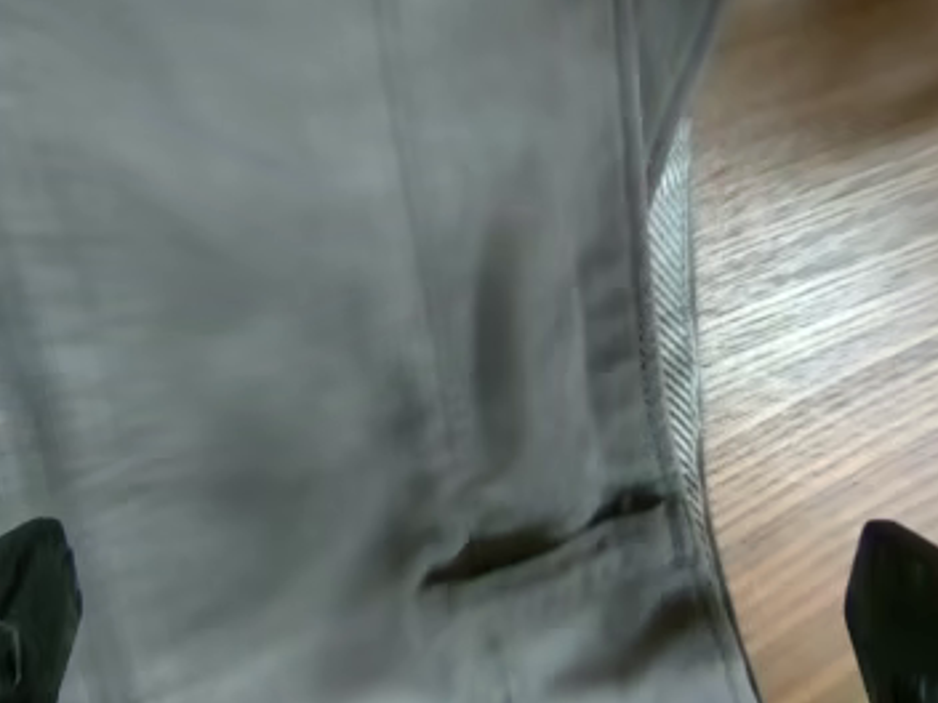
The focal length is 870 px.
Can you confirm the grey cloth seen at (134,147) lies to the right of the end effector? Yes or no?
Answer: No
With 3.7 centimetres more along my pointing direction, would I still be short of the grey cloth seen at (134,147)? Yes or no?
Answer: Yes
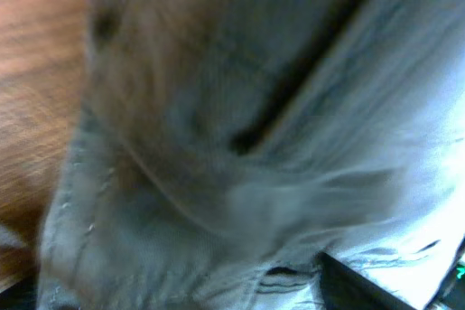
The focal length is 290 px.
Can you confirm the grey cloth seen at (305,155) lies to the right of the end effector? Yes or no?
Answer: Yes
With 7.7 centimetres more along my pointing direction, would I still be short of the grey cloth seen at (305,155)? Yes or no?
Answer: No
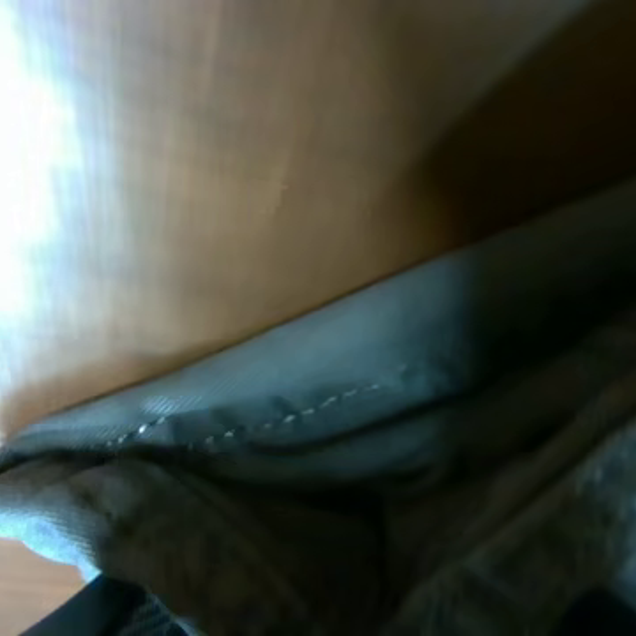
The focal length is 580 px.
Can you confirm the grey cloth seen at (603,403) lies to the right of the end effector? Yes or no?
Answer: Yes
